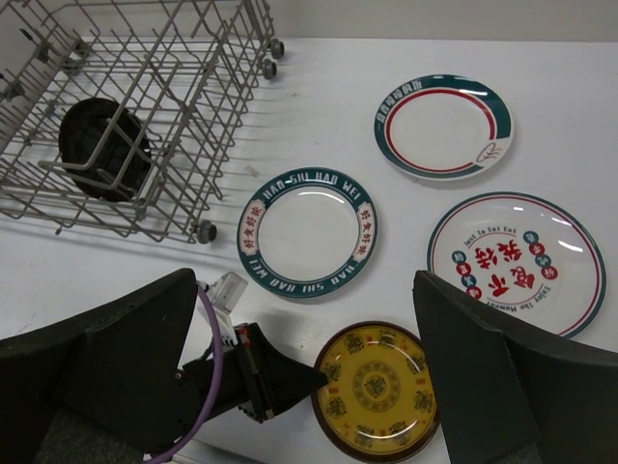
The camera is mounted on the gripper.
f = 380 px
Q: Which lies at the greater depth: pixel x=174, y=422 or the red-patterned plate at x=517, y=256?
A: red-patterned plate at x=517, y=256
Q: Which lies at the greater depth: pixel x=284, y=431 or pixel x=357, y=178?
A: pixel x=357, y=178
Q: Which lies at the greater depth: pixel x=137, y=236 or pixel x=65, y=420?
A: pixel x=137, y=236
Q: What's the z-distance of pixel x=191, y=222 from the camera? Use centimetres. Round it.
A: 54
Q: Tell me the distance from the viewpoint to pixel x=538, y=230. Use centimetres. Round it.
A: 48
